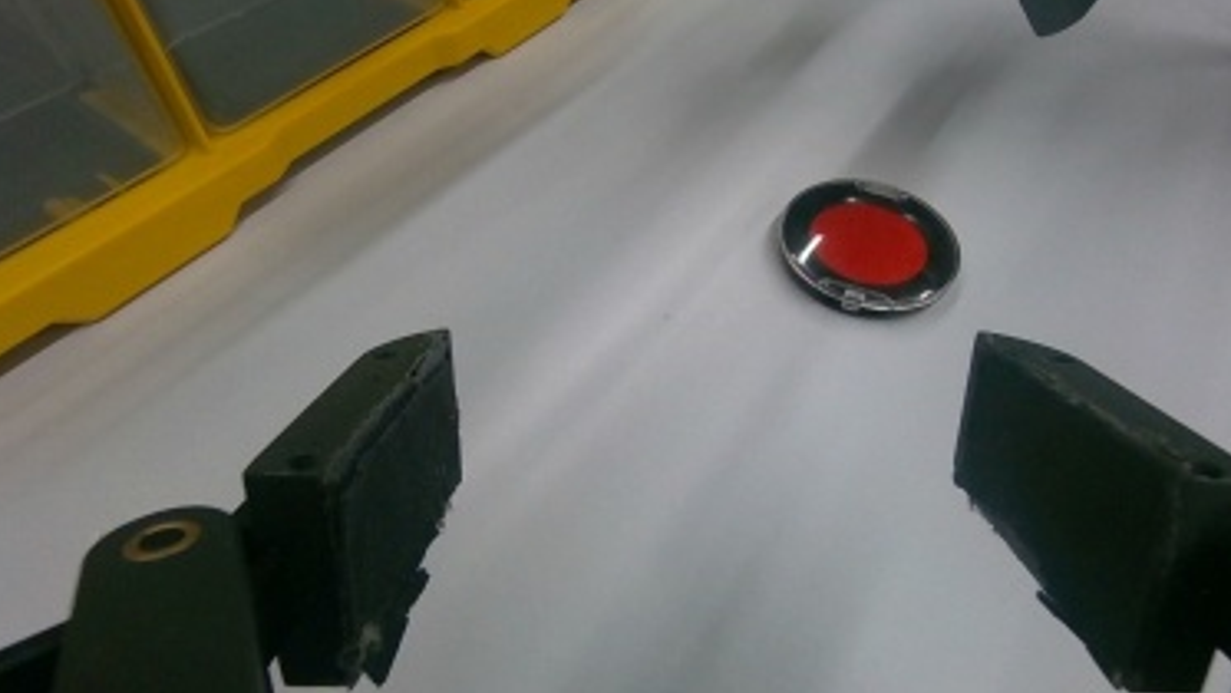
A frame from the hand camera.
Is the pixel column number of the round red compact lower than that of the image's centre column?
no
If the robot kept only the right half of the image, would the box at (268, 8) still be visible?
no
